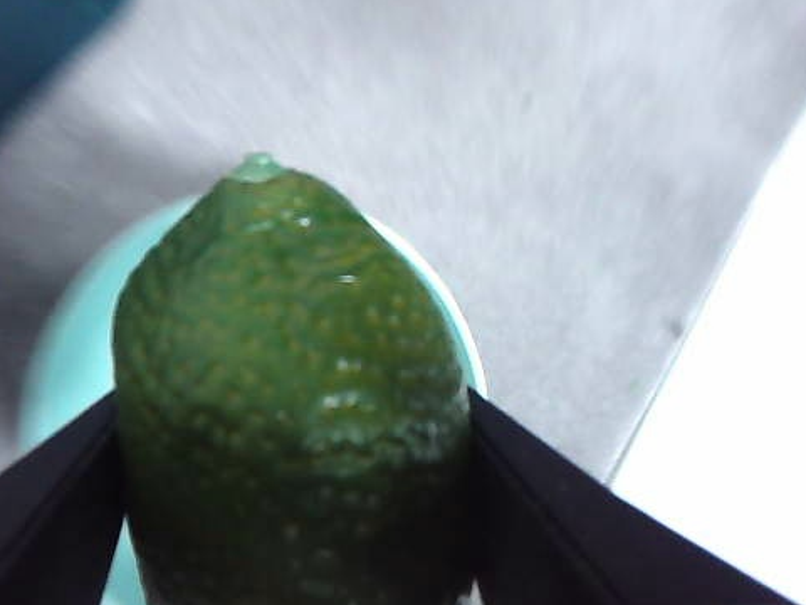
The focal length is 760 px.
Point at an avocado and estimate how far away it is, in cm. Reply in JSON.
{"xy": [289, 407], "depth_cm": 9.4}
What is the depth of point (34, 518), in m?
0.084
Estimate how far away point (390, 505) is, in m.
0.094
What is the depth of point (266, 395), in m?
0.095
